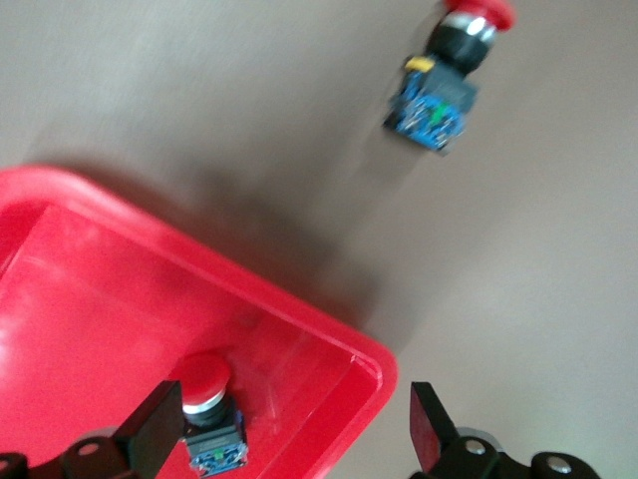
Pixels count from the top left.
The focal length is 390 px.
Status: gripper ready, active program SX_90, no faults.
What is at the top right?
It is a push-button switch with a red cap and a blue base.
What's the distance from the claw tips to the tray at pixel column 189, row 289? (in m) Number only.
0.105
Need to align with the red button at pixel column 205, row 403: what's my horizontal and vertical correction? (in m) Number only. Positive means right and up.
-0.059, -0.038
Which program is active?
SX_90
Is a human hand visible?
No, there is no human hand in view.
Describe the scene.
A red tray sits on a plain grey surface with a red-capped push-button switch inside it. A similar switch lies outside the tray, towards the top right. Two black gripper fingers reach in from the bottom edge.
